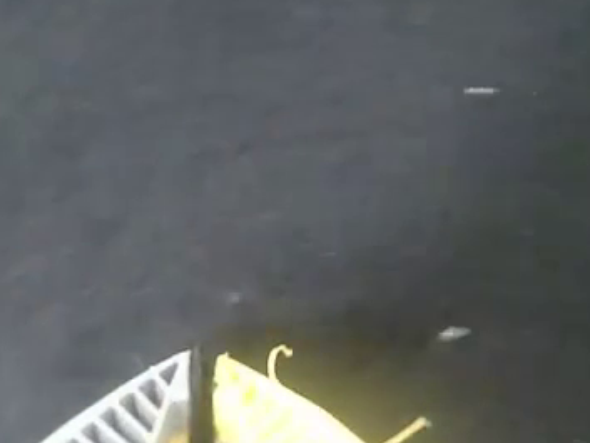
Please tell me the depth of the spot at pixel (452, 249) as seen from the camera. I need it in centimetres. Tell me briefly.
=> The camera is separated from the spot at pixel (452, 249) by 14.2 cm.
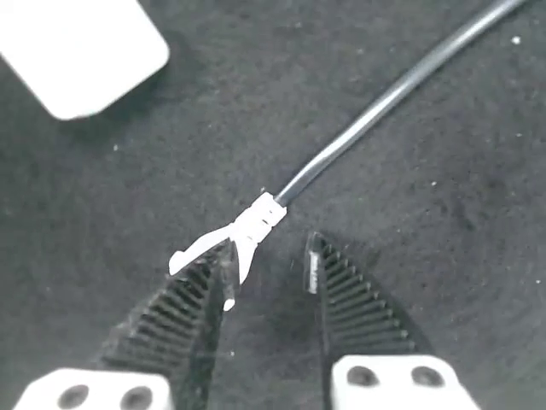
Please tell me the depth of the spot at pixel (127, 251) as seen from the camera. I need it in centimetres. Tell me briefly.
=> The camera is separated from the spot at pixel (127, 251) by 12.7 cm.
